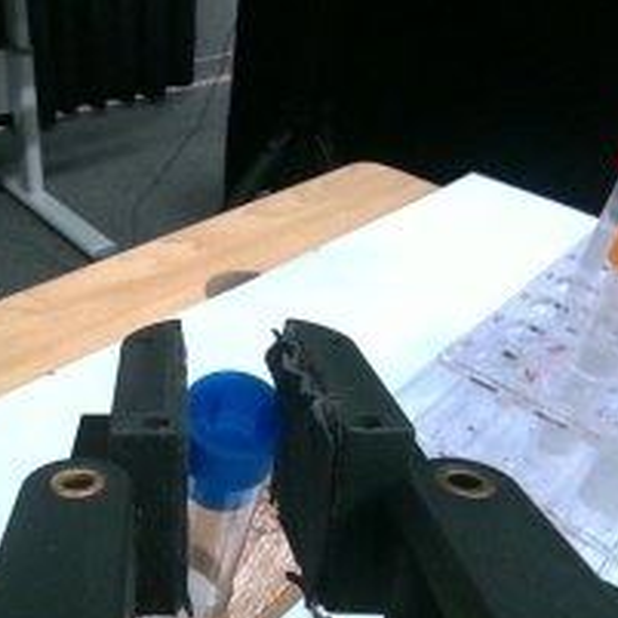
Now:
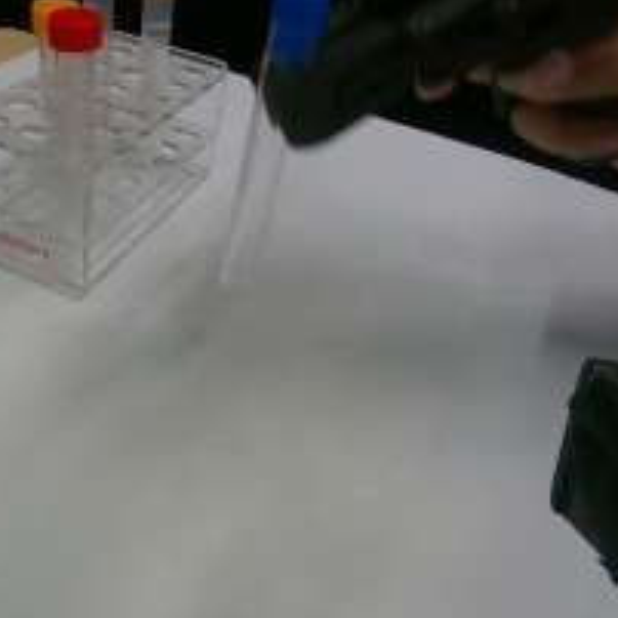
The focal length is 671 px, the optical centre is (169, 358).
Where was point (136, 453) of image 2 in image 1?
out of view
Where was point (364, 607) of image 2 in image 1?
out of view
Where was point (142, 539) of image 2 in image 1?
out of view
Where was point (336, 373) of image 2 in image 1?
out of view
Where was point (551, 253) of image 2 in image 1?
out of view
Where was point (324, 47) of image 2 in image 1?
out of view
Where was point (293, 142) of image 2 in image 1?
out of view
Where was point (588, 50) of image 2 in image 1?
out of view
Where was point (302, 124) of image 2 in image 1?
moved
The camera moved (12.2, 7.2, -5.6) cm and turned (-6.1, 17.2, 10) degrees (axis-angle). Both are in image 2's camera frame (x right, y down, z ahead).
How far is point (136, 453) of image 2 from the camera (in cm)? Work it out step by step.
In image 1: out of view, so can't triangulate
Depth by eye ≈ 26.9 cm
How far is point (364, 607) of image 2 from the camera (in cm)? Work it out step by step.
In image 1: out of view, so can't triangulate
Depth by eye ≈ 23.0 cm
